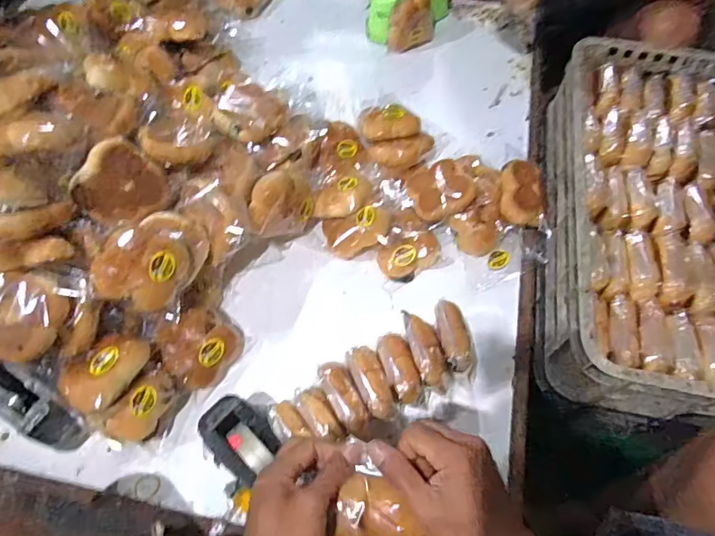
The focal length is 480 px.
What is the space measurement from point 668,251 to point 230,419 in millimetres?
621

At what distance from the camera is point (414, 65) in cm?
100.9

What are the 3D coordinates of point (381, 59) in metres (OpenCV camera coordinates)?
(0.050, -0.442, 1.019)

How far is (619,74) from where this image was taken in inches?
32.35

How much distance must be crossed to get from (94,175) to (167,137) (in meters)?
0.158

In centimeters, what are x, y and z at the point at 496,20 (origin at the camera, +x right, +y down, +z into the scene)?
(30.4, -54.4, 106.0)

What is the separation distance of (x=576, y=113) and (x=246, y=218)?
1.758ft

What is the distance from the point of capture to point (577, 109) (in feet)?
2.470

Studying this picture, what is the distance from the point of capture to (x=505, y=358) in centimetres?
73.4

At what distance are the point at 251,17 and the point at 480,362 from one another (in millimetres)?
874

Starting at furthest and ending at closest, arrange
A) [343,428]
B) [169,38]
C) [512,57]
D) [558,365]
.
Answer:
1. [512,57]
2. [169,38]
3. [558,365]
4. [343,428]

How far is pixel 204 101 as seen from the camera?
792 millimetres

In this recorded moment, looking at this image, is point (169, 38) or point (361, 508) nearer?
point (361, 508)

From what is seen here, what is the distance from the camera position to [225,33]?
3.355 feet

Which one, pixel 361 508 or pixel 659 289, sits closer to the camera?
pixel 361 508

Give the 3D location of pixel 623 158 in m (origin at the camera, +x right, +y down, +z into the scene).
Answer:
(0.412, -0.170, 0.752)

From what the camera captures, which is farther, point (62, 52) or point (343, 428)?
point (62, 52)

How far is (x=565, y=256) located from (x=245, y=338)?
1.601 feet

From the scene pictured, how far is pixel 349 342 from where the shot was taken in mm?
759

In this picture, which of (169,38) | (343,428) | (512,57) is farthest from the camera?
(512,57)

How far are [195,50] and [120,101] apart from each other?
307 mm

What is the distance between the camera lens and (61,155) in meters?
0.613

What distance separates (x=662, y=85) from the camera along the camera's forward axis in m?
0.807
